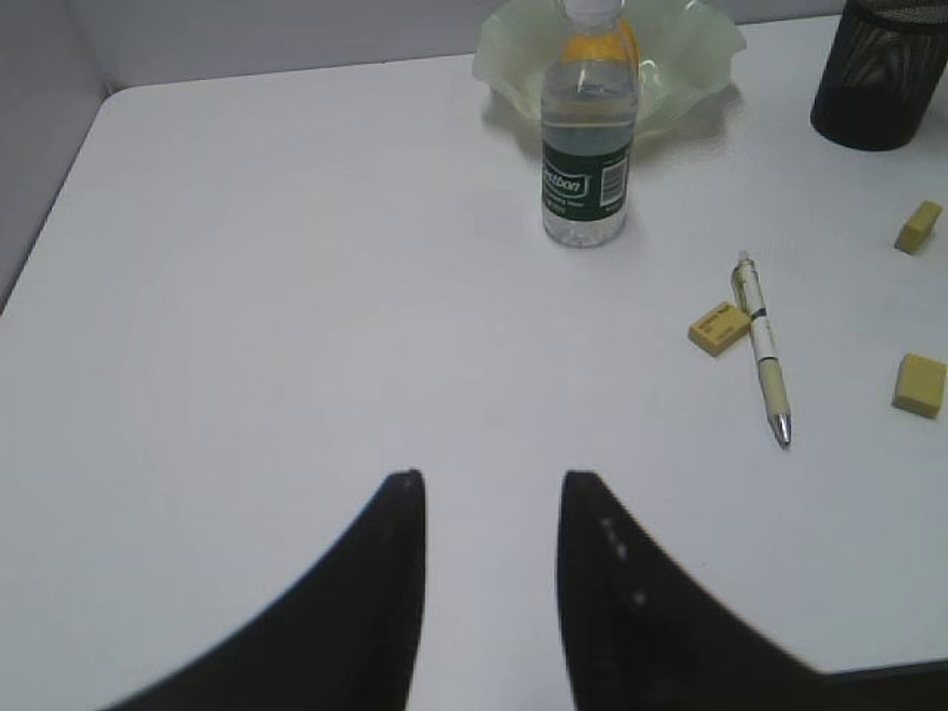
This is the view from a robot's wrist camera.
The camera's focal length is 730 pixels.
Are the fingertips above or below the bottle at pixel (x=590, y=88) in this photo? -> In the photo, the fingertips are below the bottle at pixel (x=590, y=88).
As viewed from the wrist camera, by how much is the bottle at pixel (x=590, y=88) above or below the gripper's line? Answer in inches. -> Moving 2.0 inches up aligns it.
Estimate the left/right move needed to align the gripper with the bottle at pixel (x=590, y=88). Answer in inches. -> It comes to 2.5 inches to the right.
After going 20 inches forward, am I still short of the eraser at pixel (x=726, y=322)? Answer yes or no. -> No
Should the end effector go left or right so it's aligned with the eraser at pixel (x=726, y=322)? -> Looks like right.
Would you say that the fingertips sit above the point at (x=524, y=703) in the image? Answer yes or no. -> Yes.
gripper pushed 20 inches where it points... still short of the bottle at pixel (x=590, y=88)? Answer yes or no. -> No
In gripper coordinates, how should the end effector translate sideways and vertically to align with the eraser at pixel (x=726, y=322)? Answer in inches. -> Move 5.8 inches to the right and 3.1 inches down.
